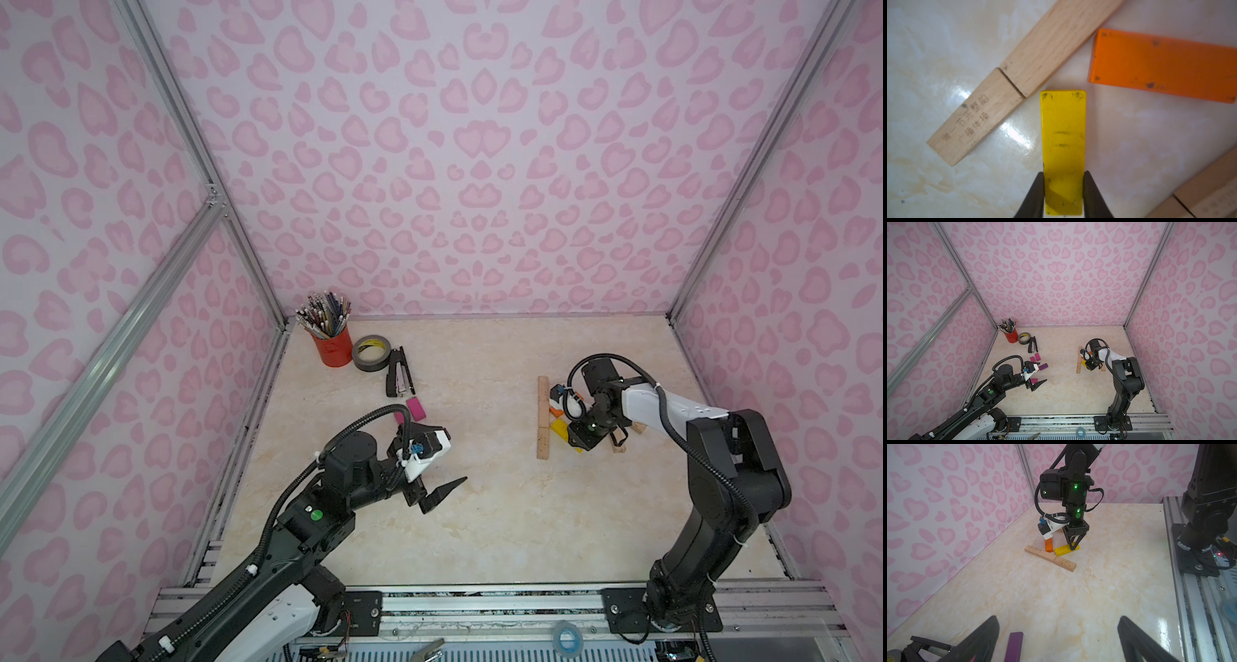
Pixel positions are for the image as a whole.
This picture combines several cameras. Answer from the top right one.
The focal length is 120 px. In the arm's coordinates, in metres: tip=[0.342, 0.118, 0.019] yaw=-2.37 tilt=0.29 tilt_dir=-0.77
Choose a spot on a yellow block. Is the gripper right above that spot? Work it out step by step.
Yellow block: pixel (1063, 131)
Spot straight below the gripper: (1061, 178)
Offset right in the image ~ 0.002 m
Offset up in the image ~ 0.039 m
Image right, in the arm's axes = (cos(yaw), sin(yaw)) = (cos(-2.37), sin(-2.37)) = (-0.717, -0.697)
Image up, in the arm's axes = (-sin(yaw), cos(yaw)) = (0.697, -0.717)
Move = offset right * image right + offset up * image up = 0.002 * (-0.717, -0.697) + 0.039 * (0.697, -0.717) = (0.026, -0.029) m
New position = tip + move = (0.342, 0.118) + (0.026, -0.029) = (0.368, 0.089) m
Length of the move = sqrt(0.026**2 + (-0.029)**2) = 0.039 m
Lined up (within 0.02 m)? 0.039 >= 0.02, so no
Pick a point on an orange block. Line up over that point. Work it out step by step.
Orange block: pixel (1161, 64)
Spot straight below the gripper: (1061, 178)
Offset right in the image ~ 0.058 m
Offset up in the image ~ 0.079 m
Image right, in the arm's axes = (cos(yaw), sin(yaw)) = (cos(-2.37), sin(-2.37)) = (-0.717, -0.697)
Image up, in the arm's axes = (-sin(yaw), cos(yaw)) = (0.697, -0.717)
Move = offset right * image right + offset up * image up = 0.058 * (-0.717, -0.697) + 0.079 * (0.697, -0.717) = (0.013, -0.097) m
New position = tip + move = (0.342, 0.118) + (0.013, -0.097) = (0.355, 0.021) m
Length of the move = sqrt(0.013**2 + (-0.097)**2) = 0.098 m
Lined up before moving (within 0.02 m)? 0.098 >= 0.02, so no
